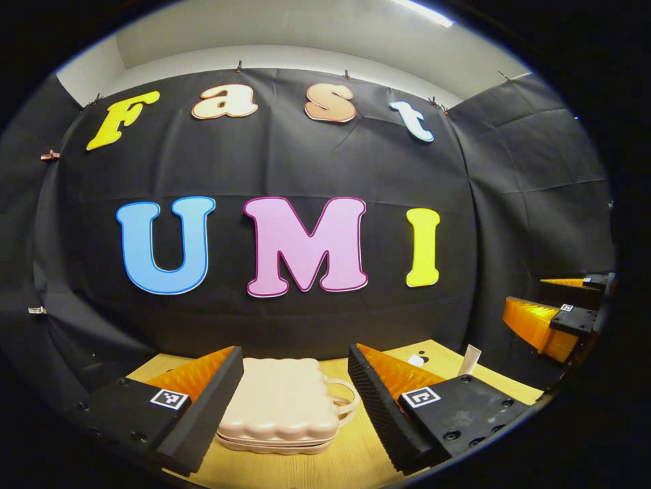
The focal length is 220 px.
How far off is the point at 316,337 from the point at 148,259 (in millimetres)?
613

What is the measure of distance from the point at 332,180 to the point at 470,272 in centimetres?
72.9

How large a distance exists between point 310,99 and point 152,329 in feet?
3.854

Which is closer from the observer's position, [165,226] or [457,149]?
[165,226]

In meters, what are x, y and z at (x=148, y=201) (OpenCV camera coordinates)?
(-0.560, -0.165, 0.526)

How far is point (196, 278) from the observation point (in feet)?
1.797

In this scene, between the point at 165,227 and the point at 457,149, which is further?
the point at 457,149

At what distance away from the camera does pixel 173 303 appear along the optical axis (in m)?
0.544

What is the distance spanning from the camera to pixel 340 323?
67.5cm

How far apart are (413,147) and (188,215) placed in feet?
2.993

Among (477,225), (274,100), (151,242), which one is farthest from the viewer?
(477,225)

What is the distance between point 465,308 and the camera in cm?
80.5

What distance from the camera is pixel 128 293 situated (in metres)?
0.492

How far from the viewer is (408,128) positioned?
838 millimetres

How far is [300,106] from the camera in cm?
69.0

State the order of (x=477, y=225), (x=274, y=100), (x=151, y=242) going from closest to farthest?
1. (x=151, y=242)
2. (x=274, y=100)
3. (x=477, y=225)

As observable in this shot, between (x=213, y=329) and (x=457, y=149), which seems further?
(x=457, y=149)

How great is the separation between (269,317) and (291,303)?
85mm

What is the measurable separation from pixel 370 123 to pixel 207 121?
63.6 cm

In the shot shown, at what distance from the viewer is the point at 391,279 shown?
709 millimetres

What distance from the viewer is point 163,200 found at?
1.778ft

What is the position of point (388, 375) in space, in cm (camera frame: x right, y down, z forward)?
(3.5, 7.6, 9.2)

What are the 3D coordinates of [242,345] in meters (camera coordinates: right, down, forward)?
(-0.265, 0.378, 0.617)
